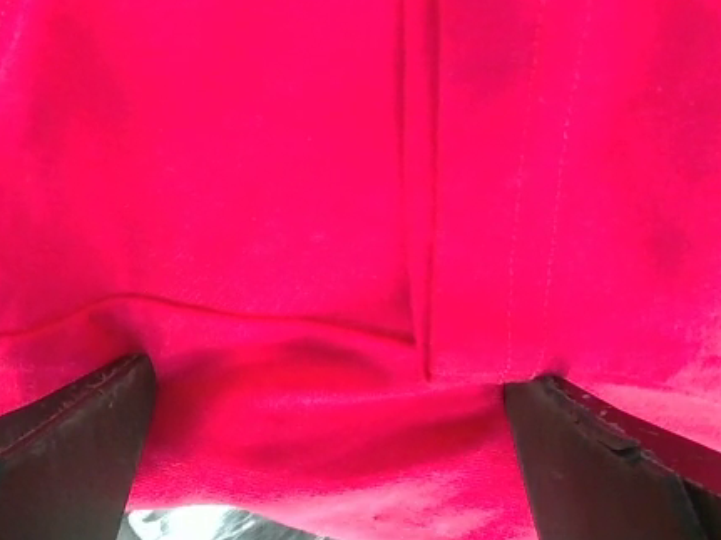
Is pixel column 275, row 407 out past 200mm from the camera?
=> no
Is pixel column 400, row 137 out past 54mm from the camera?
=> yes
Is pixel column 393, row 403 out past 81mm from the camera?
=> yes
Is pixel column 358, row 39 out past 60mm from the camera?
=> yes
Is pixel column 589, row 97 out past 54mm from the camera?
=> yes
